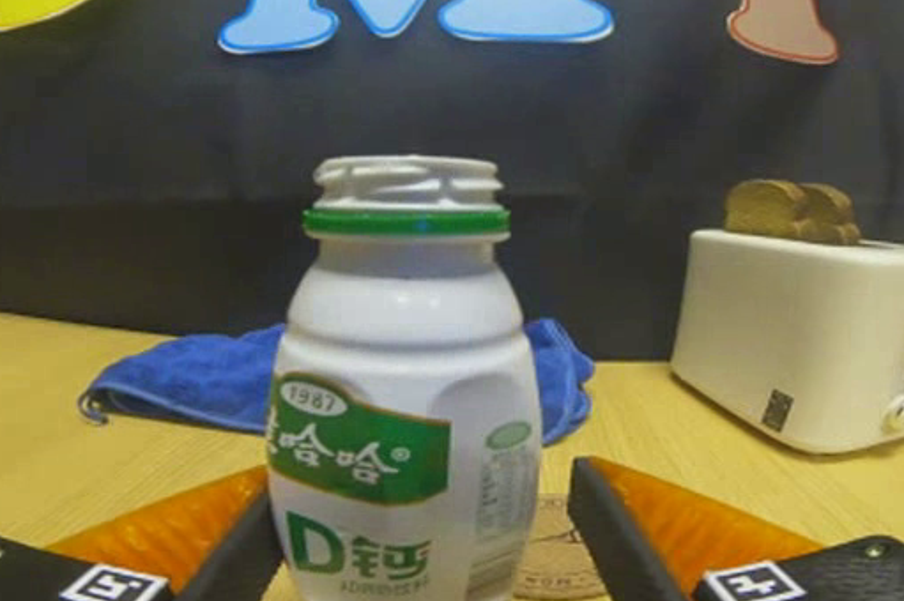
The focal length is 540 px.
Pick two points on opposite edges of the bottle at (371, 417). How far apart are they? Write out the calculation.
Physical size ≈ 5.7 cm
Opposite edges: (269, 417), (540, 417)
Size in pixels = 540 − 269 = 271 px
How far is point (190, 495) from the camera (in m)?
0.12
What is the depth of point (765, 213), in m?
0.34
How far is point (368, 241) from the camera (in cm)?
9.8
